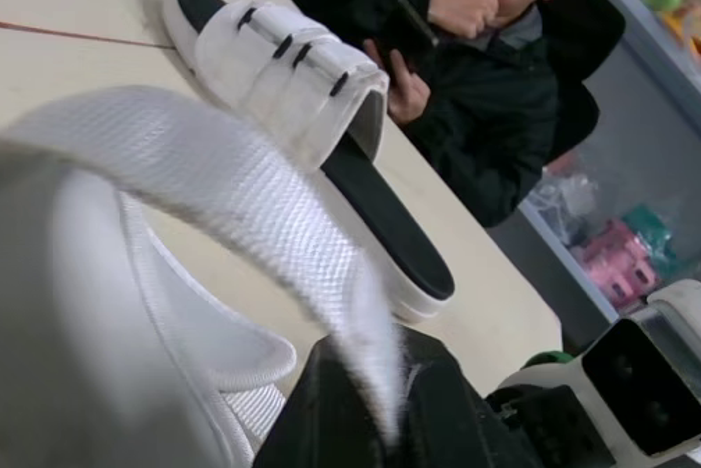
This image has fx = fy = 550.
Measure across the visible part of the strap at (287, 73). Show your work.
Actual span ≈ 14.0 cm
Edges: (215, 15), (378, 146)
Span in the image = √((378 − 215)² + (146 − 15)²) = 209 px
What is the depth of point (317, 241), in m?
0.067
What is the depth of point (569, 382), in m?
0.207
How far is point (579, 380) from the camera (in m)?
0.202
